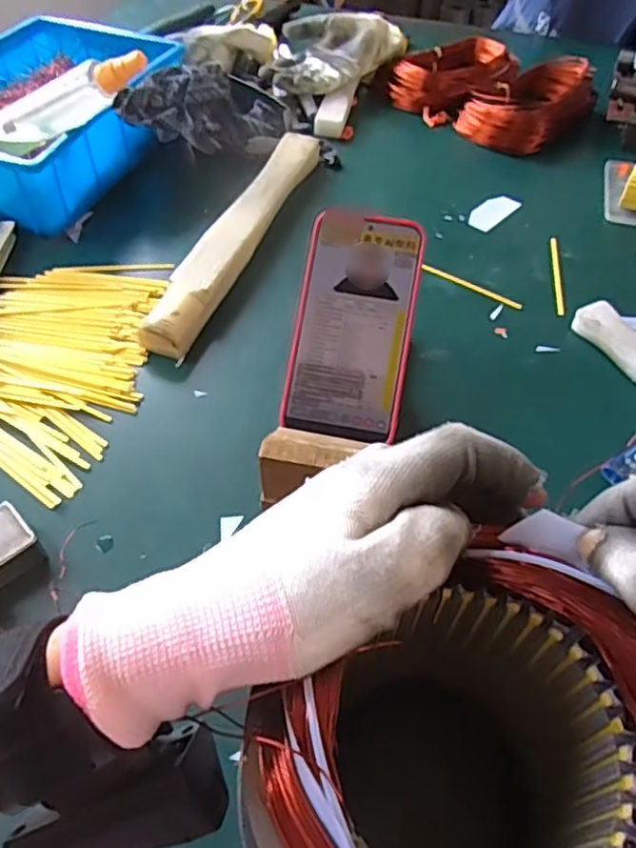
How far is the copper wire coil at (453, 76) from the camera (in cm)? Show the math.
Edges: (399, 109), (495, 40)
Physical span parallel to the image plane ≈ 15.5 cm
Span in the image = √((495 - 399)² + (109 - 40)²) = 118 px
Focal length ≈ 650 px
Depth = focal length × physical span / span in the image = 650 × 15.5 / 118 = 85.4 cm
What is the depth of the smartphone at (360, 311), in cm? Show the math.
Edges: (373, 215), (334, 436)
Physical span parallel to the image plane ≈ 16.0 cm
Span in the image = √((373 - 334)² + (436 - 215)²) = 224 px
Depth = focal length × physical span / span in the image = 650 × 16.0 / 224 = 46.4 cm
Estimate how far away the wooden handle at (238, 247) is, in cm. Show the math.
Edges: (304, 135), (153, 354)
Physical span parallel to the image plane ≈ 25.5 cm
Span in the image = √((304 - 153)² + (354 - 135)²) = 266 px
Depth = focal length × physical span / span in the image = 650 × 25.5 / 266 = 62.3 cm
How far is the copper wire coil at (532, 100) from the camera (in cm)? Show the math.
Edges: (454, 130), (593, 72)
Physical span parallel to the image plane ≈ 18.4 cm
Span in the image = √((593 - 454)² + (130 - 72)²) = 151 px
Depth = focal length × physical span / span in the image = 650 × 18.4 / 151 = 79.2 cm
